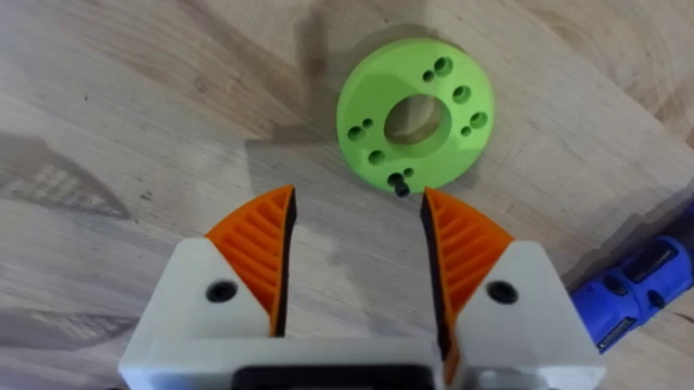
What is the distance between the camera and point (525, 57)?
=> 22.8 centimeters.
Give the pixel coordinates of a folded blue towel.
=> The camera can't see the folded blue towel from here.
